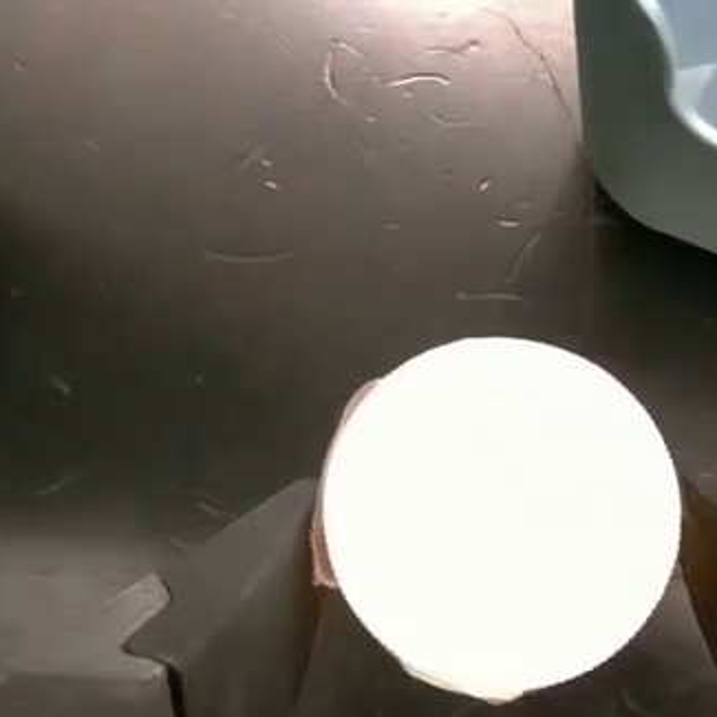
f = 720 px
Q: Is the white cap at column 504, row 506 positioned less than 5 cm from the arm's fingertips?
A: yes
